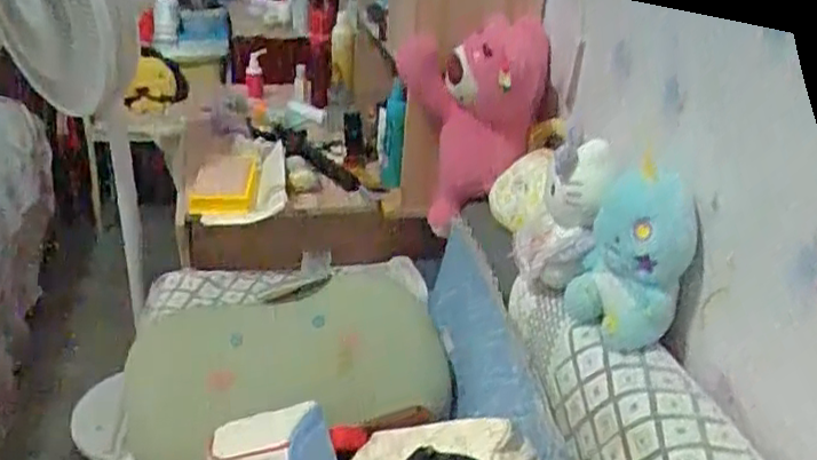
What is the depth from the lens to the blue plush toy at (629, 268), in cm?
91.4
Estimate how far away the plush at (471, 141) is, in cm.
128.4
